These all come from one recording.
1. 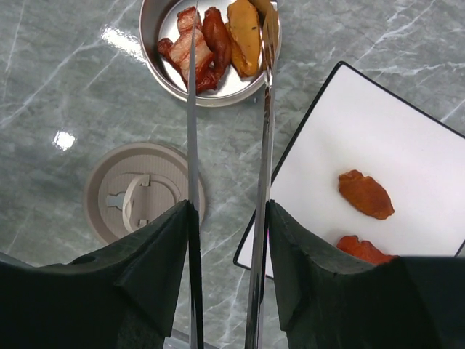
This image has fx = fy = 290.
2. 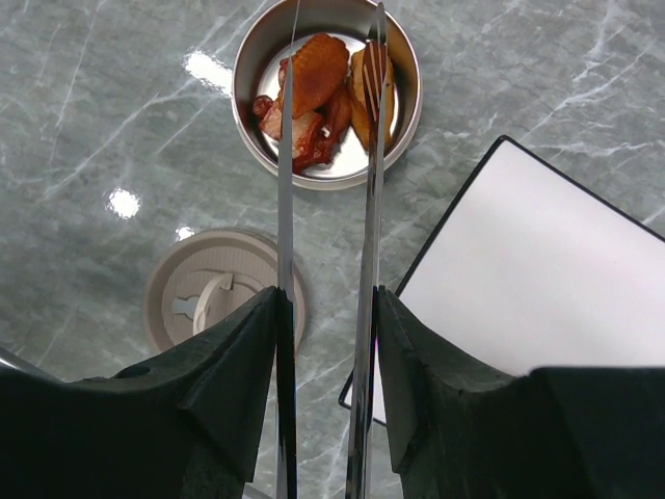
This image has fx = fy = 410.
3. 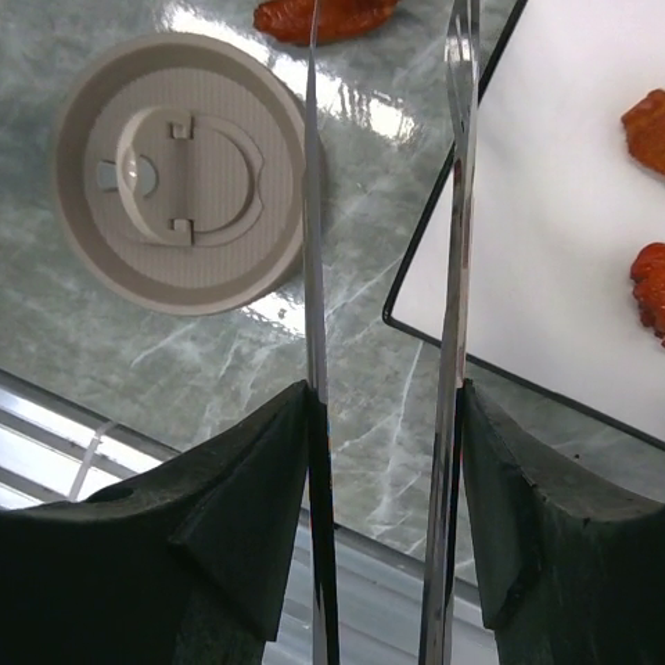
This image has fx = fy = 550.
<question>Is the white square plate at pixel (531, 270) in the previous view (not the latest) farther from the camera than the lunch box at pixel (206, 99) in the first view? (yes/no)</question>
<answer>yes</answer>
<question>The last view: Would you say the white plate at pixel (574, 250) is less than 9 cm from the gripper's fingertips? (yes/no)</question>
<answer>no</answer>
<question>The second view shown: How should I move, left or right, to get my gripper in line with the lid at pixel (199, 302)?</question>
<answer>left</answer>
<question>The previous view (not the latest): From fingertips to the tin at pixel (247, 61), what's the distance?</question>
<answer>~17.0 cm</answer>
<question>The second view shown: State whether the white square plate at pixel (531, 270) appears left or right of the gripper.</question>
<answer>right</answer>
